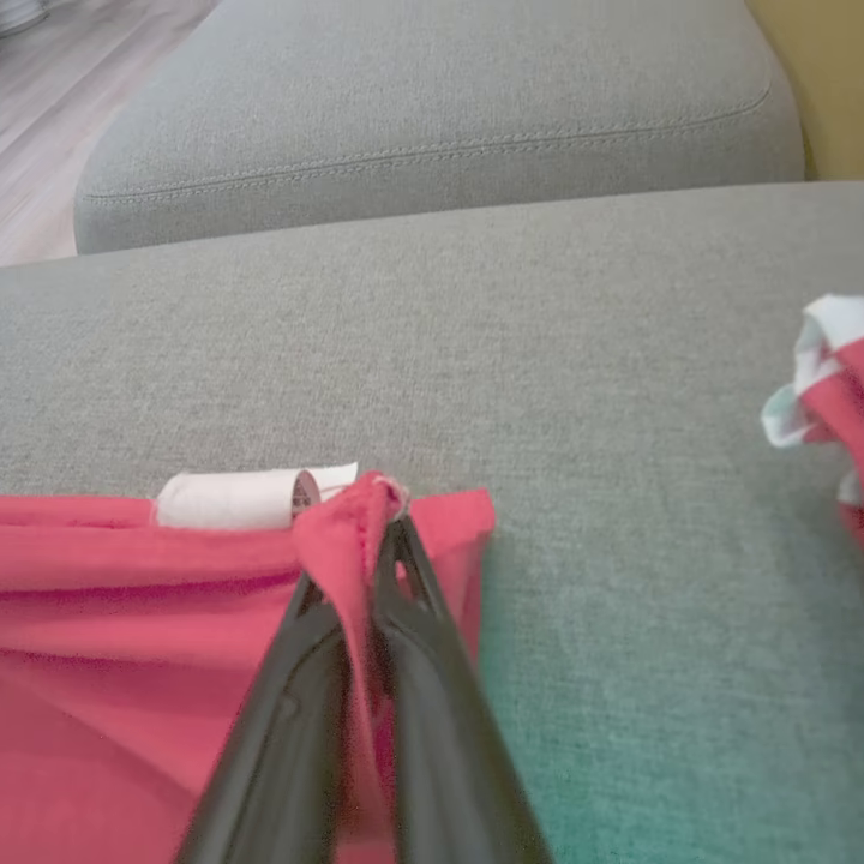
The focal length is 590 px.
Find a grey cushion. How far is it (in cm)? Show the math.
Pixel: (336, 109)
Opposite edges: (106, 131), (775, 62)
Size in pixels = sqrt((775 - 106)^2 + (131 - 62)^2) = 673 px
Physical size ≈ 49.4 cm
Depth = focal length * physical size / size in pixels = 590 * 49.4 / 673 = 43.3 cm
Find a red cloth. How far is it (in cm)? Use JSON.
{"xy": [21, 745], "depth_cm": 13.2}
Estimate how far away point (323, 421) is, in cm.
18.6
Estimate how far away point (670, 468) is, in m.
0.153
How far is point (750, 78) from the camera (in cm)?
36.0
